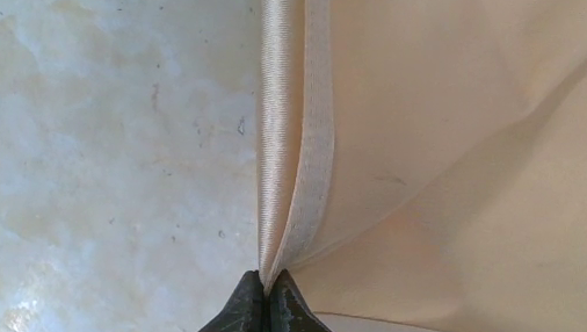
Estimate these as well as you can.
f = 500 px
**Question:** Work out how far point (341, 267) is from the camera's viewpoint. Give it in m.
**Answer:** 0.195

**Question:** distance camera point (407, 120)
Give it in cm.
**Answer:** 18.2

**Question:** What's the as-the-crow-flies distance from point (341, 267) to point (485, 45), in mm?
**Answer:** 95

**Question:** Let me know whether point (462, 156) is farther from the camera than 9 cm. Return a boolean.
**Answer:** True

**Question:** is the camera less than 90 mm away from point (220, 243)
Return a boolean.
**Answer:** False

